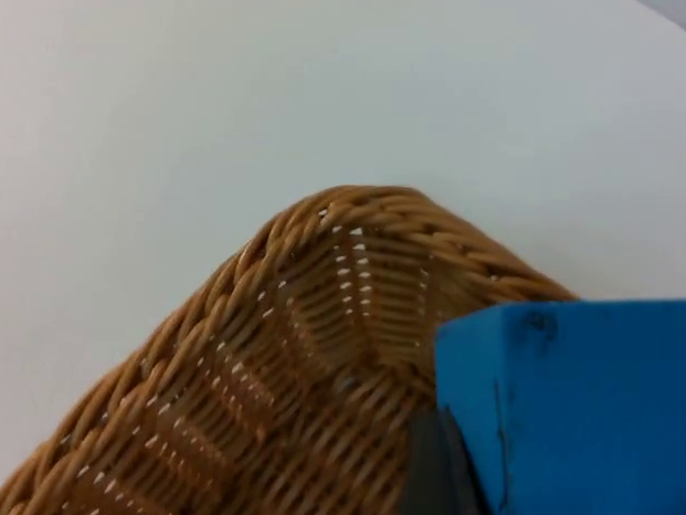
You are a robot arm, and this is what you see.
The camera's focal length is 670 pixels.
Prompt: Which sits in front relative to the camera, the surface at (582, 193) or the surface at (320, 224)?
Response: Going with the surface at (320, 224).

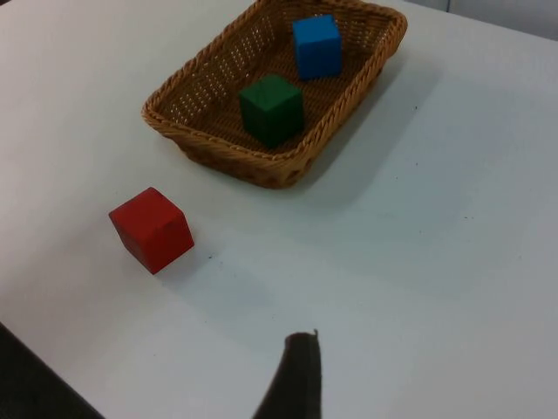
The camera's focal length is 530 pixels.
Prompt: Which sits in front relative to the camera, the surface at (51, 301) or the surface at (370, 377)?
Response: Going with the surface at (370, 377).

